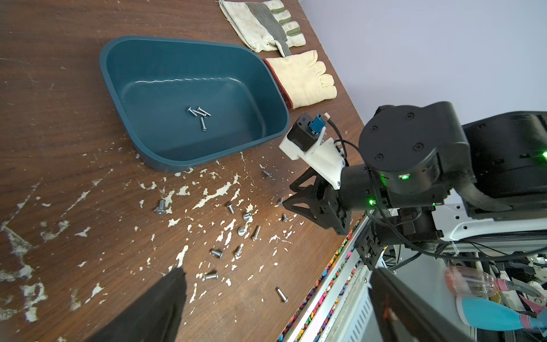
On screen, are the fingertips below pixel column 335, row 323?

No

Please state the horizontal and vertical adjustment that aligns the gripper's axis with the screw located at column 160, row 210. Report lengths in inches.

Left 5.8 in, down 2.6 in

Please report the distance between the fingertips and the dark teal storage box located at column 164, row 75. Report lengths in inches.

Approx. 12.6 in

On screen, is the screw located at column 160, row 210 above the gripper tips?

Yes

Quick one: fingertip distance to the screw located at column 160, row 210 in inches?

Approx. 8.2 in

